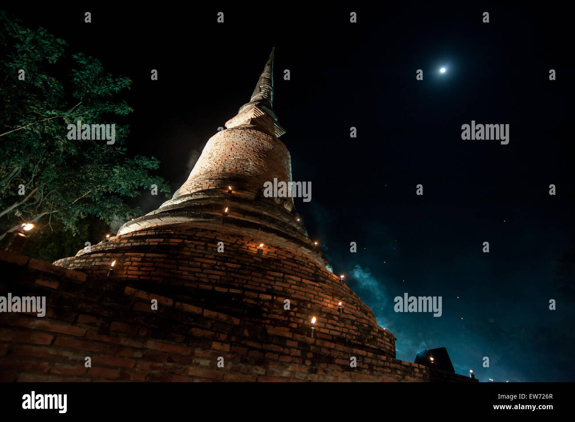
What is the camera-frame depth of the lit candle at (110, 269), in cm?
370.2
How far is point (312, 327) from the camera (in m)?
3.42
